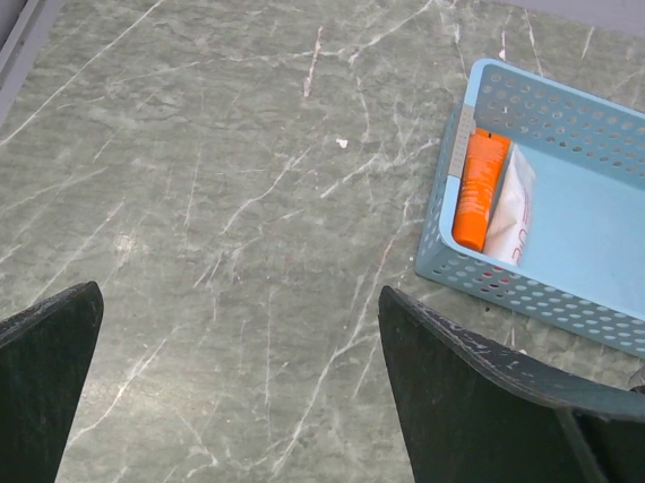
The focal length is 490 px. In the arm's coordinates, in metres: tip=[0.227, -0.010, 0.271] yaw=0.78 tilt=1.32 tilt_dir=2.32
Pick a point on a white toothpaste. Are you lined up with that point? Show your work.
White toothpaste: pixel (507, 233)
Where the gripper would land if it went straight down: (198, 399)
Error right in the image ≈ 0.269 m
Error up in the image ≈ 0.148 m
Image right, in the arm's axes = (cos(yaw), sin(yaw)) = (cos(0.78), sin(0.78)) = (0.711, 0.703)
Image up, in the arm's axes = (-sin(yaw), cos(yaw)) = (-0.703, 0.711)
Move = error right * image right + error up * image up = 0.269 * (0.711, 0.703) + 0.148 * (-0.703, 0.711) = (0.087, 0.294) m
New position = tip + move = (0.227, -0.010) + (0.087, 0.294) = (0.314, 0.284) m
Distance to move = sqrt(0.087^2 + 0.294^2) = 0.307 m
Lined up (within 0.02 m)? 0.307 >= 0.02, so no
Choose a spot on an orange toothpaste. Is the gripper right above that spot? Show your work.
Orange toothpaste: pixel (487, 151)
Where the gripper would land if it went straight down: (198, 399)
Error right in the image ≈ 0.276 m
Error up in the image ≈ 0.248 m
Image right, in the arm's axes = (cos(yaw), sin(yaw)) = (cos(0.78), sin(0.78)) = (0.711, 0.703)
Image up, in the arm's axes = (-sin(yaw), cos(yaw)) = (-0.703, 0.711)
Move = error right * image right + error up * image up = 0.276 * (0.711, 0.703) + 0.248 * (-0.703, 0.711) = (0.022, 0.370) m
New position = tip + move = (0.227, -0.010) + (0.022, 0.370) = (0.249, 0.360) m
Distance to move = sqrt(0.022^2 + 0.370^2) = 0.371 m
Lined up (within 0.02 m)? 0.371 >= 0.02, so no
